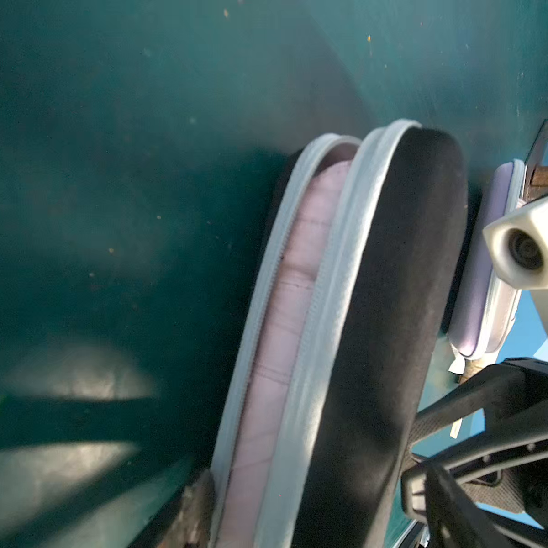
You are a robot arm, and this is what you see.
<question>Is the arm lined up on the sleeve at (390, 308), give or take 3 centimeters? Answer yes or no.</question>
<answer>No</answer>
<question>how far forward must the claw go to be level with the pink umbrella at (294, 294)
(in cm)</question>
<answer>1.5</answer>
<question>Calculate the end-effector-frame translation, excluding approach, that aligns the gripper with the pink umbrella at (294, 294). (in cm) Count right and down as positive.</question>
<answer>[-0.7, -4.8]</answer>
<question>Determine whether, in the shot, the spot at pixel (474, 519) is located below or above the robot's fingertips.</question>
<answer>Below</answer>
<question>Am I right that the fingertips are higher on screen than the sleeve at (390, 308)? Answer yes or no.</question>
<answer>No</answer>
